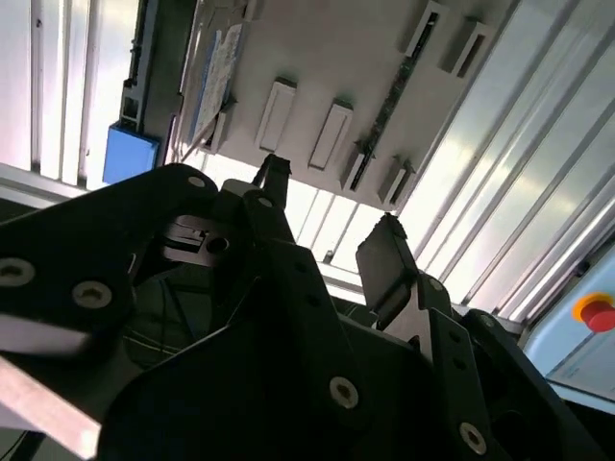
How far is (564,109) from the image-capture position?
30.4 cm

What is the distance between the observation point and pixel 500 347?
0.343 feet

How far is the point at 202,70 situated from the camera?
170mm

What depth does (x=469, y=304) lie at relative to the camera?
40.8 centimetres

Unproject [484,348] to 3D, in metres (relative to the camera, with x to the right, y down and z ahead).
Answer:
(0.051, 0.034, 0.107)

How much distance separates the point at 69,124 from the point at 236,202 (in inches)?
11.07

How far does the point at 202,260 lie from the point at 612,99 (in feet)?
1.154

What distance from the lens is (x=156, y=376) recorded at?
61 millimetres

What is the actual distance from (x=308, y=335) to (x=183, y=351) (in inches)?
0.89

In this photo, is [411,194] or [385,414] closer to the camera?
[385,414]

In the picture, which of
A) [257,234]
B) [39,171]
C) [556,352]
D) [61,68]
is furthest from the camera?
[556,352]

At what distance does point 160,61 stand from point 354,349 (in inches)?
5.06

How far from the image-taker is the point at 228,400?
6.3 cm

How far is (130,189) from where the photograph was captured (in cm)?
8.9

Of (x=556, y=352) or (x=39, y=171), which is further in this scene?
(x=556, y=352)

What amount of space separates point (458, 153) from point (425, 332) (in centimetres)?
26.6

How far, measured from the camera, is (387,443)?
66mm

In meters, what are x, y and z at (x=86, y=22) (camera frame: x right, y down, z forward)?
(-0.161, -0.152, 0.277)

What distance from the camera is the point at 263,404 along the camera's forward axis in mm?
65

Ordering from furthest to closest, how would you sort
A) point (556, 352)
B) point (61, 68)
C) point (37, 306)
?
point (556, 352), point (61, 68), point (37, 306)

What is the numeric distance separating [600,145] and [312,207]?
0.250m

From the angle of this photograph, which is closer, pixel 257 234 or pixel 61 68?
pixel 257 234

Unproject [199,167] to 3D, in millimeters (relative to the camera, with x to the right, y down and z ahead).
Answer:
(-94, -54, 336)
